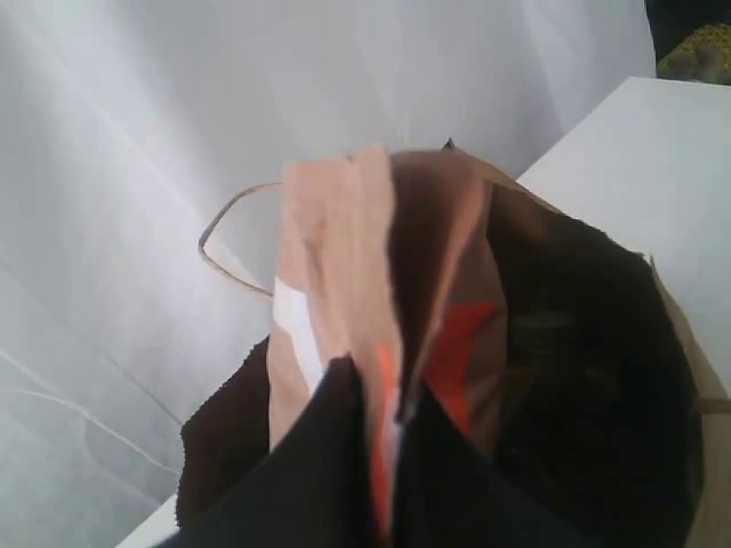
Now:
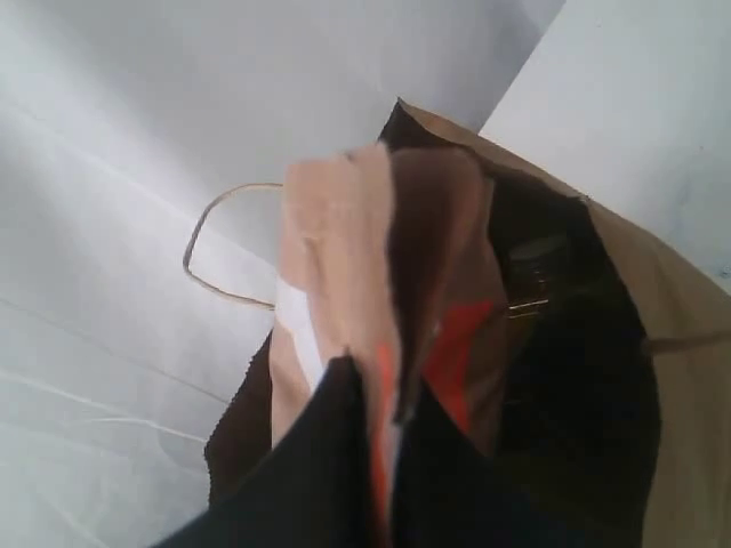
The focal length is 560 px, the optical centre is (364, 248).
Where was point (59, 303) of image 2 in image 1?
[33, 258]
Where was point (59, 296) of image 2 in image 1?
[35, 251]
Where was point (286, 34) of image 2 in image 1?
[336, 65]
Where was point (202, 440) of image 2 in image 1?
[130, 444]
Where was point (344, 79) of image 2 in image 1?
[377, 123]
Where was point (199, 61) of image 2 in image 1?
[249, 64]
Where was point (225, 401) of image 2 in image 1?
[166, 408]
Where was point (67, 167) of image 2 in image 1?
[89, 125]
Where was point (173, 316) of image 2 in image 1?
[142, 305]
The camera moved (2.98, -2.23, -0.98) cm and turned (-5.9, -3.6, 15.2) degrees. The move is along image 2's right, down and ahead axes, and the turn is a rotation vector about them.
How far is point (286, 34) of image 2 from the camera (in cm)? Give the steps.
In image 1: (336, 65)
Lens distortion: small
Corrected for the turn = (336, 65) rotated by (5.9, 3.6, -15.2) degrees = (314, 10)
Shift in x = 314 - 286 = 28 px
Pixels from centre = 314 - 364 = -50 px
Depth = (focal length * move right - pixels from centre * move ahead) / shift = (560 * 2.98 - (-50) * (-0.98)) / 28 = (1668.8 - 49) / 28 = 1619.8 / 28 = 57.9 cm
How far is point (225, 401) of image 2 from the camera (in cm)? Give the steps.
In image 1: (166, 408)
Lens distortion: small
Corrected for the turn = (166, 408) rotated by (5.9, 3.6, -15.2) degrees = (248, 385)
Shift in x = 248 - 225 = 23 px
Pixels from centre = 248 - 364 = -116 px
Depth = (focal length * move right - pixels from centre * move ahead) / shift = (560 * 2.98 - (-116) * (-0.98)) / 23 = (1668.8 - 113.68) / 23 = 1555.12 / 23 = 67.6 cm
